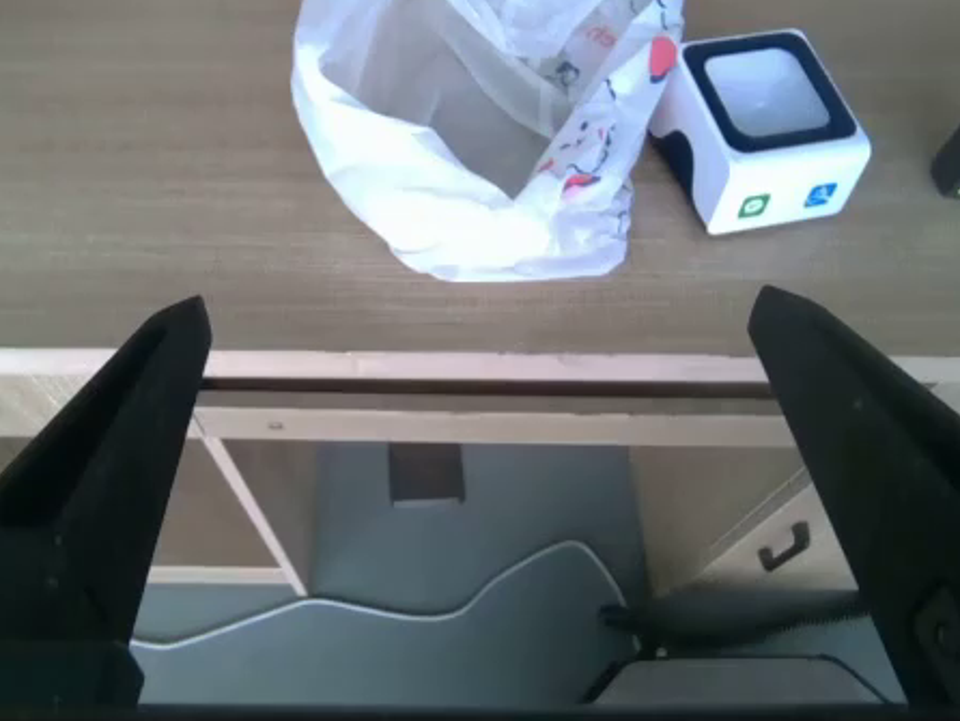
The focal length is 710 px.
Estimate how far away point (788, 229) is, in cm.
45.5
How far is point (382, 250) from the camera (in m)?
0.44
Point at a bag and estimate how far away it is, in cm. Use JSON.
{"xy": [489, 52], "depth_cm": 52.7}
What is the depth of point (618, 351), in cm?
39.9
